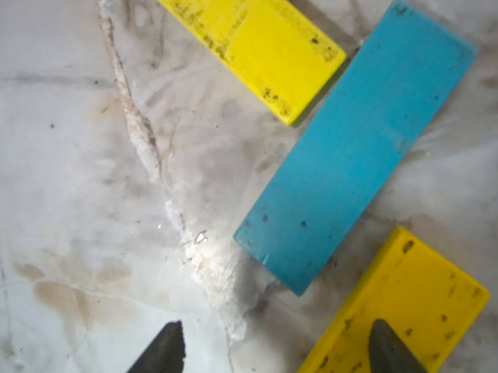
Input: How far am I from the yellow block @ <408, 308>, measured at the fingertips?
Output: 4.1 cm
